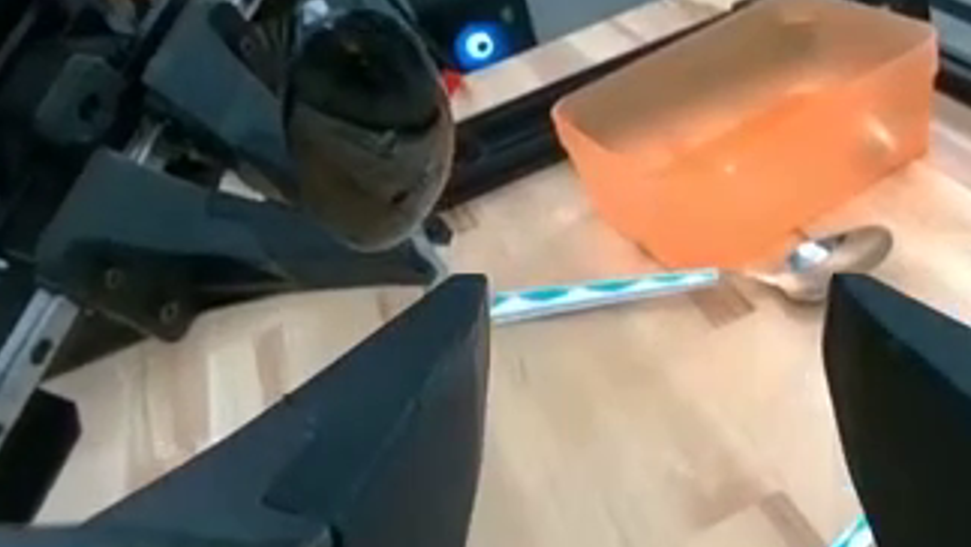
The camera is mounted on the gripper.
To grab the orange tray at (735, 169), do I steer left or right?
Right.
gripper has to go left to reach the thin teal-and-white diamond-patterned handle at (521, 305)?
Yes.
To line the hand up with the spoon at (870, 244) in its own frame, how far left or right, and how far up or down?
Right: 0.120 meters, down: 0.141 meters.
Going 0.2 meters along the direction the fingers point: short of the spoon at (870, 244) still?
Yes.
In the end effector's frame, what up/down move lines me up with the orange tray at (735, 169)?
Down: 0.116 meters.
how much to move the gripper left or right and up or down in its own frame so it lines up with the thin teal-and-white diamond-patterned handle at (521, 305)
Left: 0.044 meters, down: 0.191 meters.
